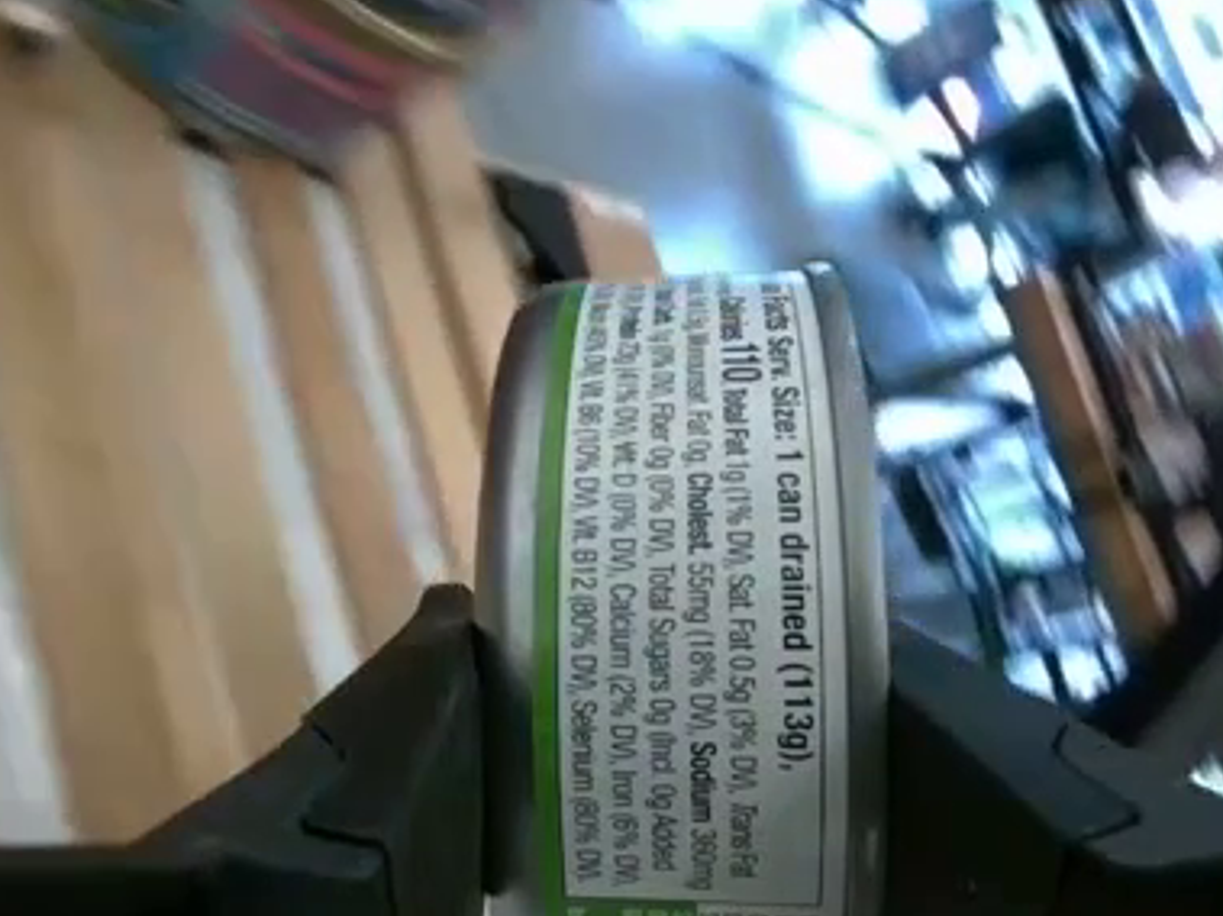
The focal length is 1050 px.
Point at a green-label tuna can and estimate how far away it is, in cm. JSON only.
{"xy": [679, 514], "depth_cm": 9.3}
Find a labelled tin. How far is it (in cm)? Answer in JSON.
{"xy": [275, 66], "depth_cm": 17.7}
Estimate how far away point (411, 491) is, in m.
0.202
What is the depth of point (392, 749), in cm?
7.1
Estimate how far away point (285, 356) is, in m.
0.188
